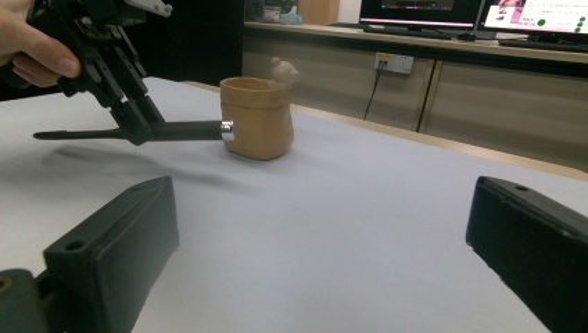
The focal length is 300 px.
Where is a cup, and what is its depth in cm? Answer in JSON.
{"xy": [254, 100], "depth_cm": 30.9}
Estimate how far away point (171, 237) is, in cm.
8.5
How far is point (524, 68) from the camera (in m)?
1.149
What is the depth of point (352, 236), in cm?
23.3
